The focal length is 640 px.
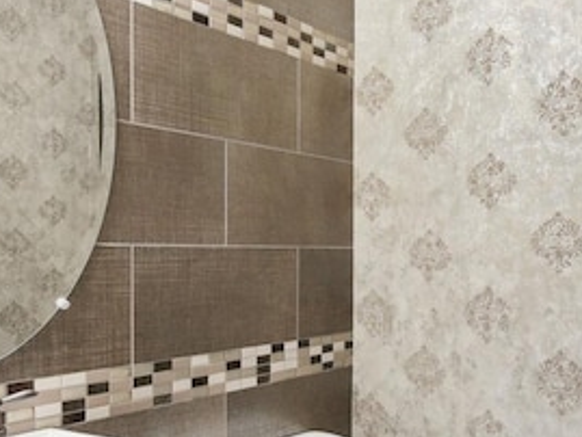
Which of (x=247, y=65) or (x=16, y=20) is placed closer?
(x=16, y=20)

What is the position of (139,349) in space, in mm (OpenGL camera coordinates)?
(-308, -271, -1305)

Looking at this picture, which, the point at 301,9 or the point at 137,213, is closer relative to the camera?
the point at 137,213

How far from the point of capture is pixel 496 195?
1537 mm

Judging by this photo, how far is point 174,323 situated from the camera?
1.37 m

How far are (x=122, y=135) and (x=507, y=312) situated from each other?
37.9 inches

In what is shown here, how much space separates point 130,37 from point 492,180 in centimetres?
88

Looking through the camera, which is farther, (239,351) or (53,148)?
(239,351)

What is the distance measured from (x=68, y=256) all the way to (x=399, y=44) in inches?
41.6

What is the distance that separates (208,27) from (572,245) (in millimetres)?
954

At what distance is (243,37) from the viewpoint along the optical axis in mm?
1561

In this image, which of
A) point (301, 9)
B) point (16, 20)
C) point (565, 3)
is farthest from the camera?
point (301, 9)

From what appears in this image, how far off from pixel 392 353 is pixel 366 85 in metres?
0.76

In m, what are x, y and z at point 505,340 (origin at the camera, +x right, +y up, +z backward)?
(0.52, -0.30, -1.50)

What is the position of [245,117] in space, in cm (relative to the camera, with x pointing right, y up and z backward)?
(-11, 24, -155)

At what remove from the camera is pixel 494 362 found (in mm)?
1517

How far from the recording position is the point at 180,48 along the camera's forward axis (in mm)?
1421

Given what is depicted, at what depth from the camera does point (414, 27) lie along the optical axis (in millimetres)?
1737

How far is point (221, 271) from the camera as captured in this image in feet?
4.84

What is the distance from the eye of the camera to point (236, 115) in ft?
5.02

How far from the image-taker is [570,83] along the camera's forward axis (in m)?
1.43

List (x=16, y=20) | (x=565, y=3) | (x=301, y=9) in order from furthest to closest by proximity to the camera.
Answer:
(x=301, y=9) → (x=565, y=3) → (x=16, y=20)

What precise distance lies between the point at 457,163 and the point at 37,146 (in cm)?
98
